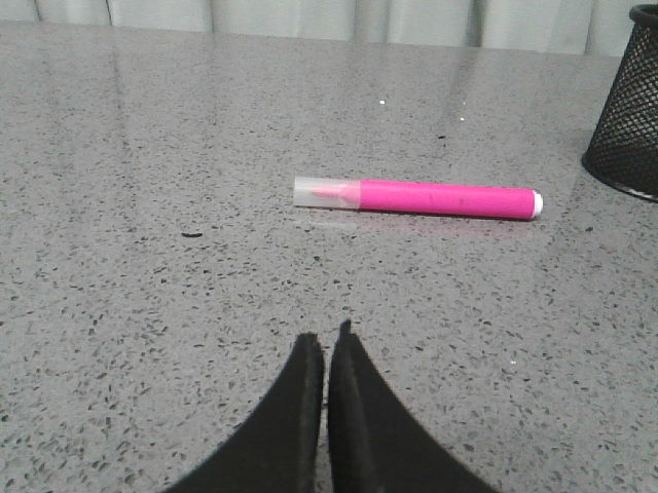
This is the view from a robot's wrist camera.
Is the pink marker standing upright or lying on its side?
lying on its side
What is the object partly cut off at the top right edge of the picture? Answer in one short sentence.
It is a black mesh container, like a pen cup.
Depth check: is the spot at pixel (577, 184) in front of the pen at (416, 195) from the camera's point of view?
No
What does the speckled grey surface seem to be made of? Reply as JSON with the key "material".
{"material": "stone"}
Where along the depth axis is the bin at (626, 113), counting from the camera (inches)?
Roughly 11.5 in
